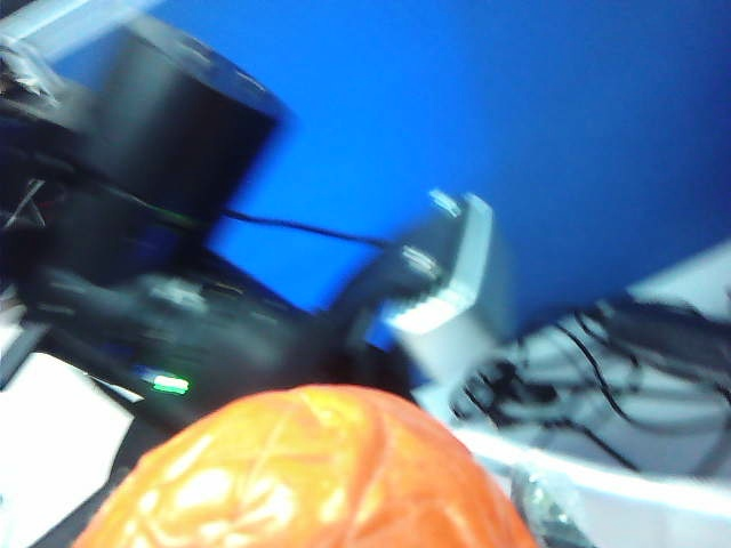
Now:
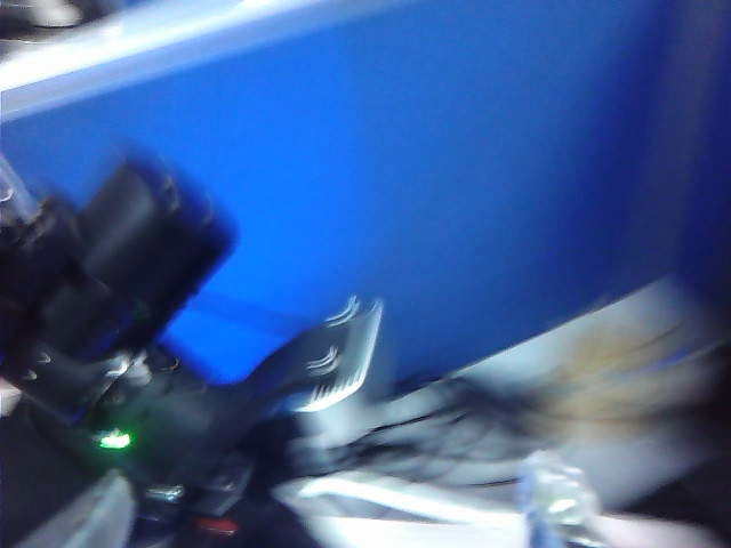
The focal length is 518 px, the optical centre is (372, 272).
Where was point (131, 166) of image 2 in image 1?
moved
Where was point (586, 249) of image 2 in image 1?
out of view
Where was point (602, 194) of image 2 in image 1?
out of view
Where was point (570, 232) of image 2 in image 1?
out of view
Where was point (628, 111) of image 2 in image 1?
out of view
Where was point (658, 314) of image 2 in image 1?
out of view
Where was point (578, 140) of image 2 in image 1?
out of view
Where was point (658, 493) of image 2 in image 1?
out of view
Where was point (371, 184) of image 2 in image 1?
[515, 53]
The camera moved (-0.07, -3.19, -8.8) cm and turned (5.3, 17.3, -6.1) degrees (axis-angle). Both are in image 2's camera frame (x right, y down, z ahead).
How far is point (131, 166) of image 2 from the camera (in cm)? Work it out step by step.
In image 1: it moved, so can't triangulate
Depth: about 23.2 cm
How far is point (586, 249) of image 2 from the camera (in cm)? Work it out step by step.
In image 1: out of view, so can't triangulate
Depth: about 66.1 cm
